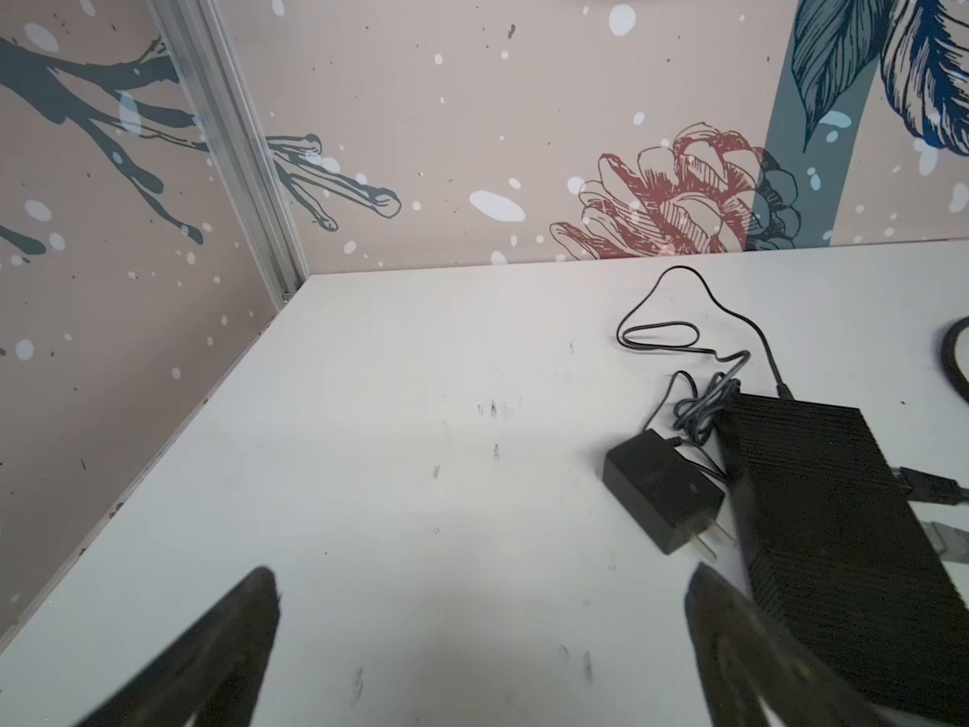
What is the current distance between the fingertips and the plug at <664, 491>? roughly 147 millimeters
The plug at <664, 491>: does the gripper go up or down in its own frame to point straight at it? down
